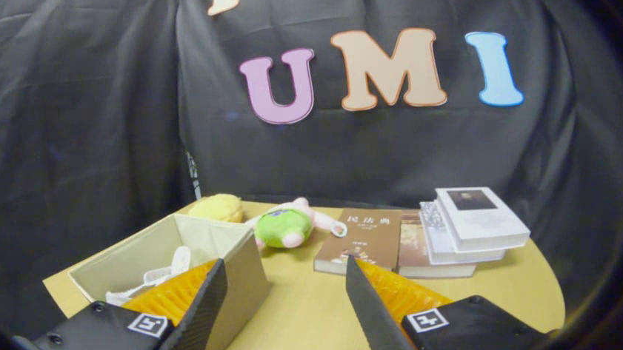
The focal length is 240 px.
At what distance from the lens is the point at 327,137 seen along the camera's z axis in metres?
0.862

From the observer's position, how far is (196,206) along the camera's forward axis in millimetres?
648

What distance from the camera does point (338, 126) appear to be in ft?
2.749

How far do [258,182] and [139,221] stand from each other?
1.696 ft

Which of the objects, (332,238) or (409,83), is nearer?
(332,238)

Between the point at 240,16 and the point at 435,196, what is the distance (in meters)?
1.117

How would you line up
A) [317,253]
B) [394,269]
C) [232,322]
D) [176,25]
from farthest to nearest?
1. [176,25]
2. [317,253]
3. [394,269]
4. [232,322]

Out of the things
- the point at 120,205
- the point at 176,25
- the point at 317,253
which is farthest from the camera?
the point at 176,25

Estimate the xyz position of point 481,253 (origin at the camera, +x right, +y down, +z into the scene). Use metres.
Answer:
(0.343, 0.179, 0.374)

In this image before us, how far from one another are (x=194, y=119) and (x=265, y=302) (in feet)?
2.940

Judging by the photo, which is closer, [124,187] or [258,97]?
[124,187]

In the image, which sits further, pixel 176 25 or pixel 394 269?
pixel 176 25

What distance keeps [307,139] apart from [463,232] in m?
0.644

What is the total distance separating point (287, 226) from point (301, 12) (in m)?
0.846

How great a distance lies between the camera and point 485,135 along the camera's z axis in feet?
2.178

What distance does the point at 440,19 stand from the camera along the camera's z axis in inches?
22.67

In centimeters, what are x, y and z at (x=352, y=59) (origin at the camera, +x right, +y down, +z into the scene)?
(15.0, -44.8, 73.4)

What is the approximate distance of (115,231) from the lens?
61.1 cm

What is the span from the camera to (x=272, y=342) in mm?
301

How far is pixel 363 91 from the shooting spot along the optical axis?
76.6cm

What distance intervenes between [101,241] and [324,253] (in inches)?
28.16

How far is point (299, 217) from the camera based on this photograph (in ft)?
1.838

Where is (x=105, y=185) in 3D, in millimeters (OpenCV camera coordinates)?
(-687, 45, 602)
